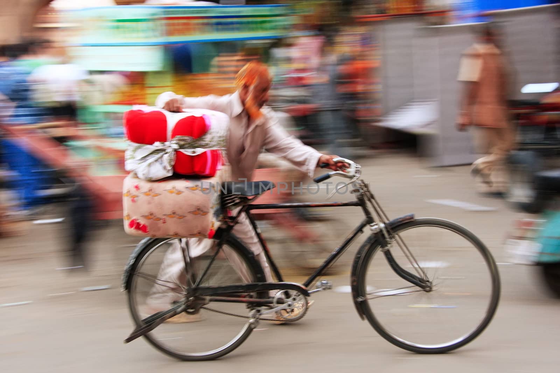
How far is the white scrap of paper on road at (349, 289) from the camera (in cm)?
412.9
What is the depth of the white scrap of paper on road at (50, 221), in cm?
609.8
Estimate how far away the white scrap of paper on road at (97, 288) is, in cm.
437.1
